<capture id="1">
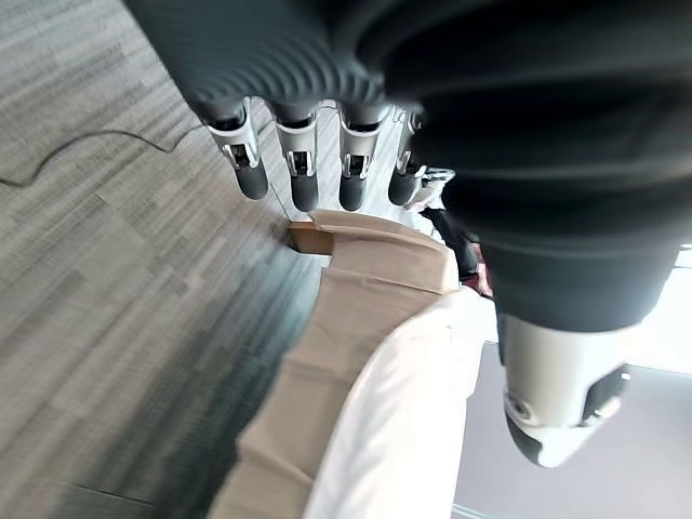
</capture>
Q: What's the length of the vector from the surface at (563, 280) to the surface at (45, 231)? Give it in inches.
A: 30.2 in
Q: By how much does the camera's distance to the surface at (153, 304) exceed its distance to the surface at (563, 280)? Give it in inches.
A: 27.2 in
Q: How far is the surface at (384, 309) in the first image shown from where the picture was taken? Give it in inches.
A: 32.9 in
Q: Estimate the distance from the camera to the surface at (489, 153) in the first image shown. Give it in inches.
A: 2.4 in
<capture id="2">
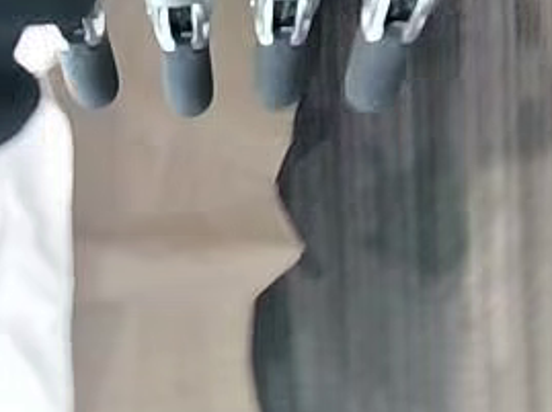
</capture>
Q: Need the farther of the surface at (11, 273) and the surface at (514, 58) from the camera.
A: The surface at (514, 58)
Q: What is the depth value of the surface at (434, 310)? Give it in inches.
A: 28.7 in
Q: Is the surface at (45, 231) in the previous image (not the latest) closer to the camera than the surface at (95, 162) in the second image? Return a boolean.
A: False
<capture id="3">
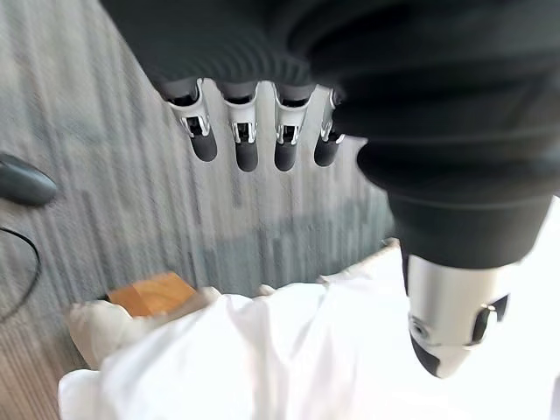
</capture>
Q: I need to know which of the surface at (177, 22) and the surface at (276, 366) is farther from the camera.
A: The surface at (276, 366)
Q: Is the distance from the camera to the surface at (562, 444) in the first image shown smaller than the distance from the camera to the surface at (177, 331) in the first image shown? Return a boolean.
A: True
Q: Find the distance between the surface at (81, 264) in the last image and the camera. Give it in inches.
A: 21.3 in
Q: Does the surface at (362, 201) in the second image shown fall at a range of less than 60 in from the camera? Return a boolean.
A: True
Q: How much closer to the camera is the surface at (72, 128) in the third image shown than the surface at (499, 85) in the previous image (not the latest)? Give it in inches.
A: 6.6 in
